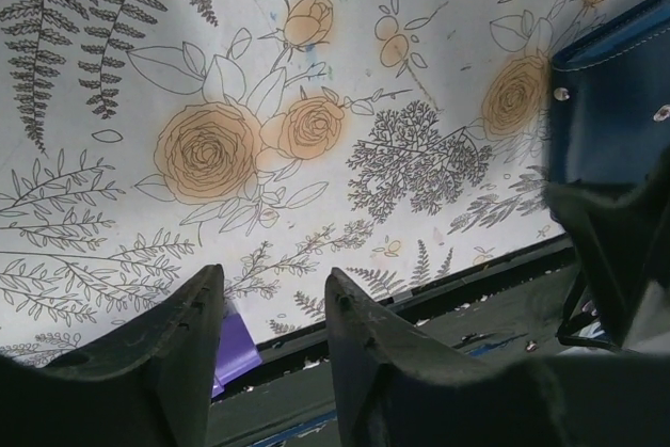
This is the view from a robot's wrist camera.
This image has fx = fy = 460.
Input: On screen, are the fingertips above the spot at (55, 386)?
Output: Yes
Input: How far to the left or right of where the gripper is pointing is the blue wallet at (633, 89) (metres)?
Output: Right by 0.168 metres
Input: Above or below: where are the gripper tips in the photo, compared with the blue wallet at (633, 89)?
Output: Below
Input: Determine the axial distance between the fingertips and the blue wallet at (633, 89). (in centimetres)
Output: About 10.1 centimetres
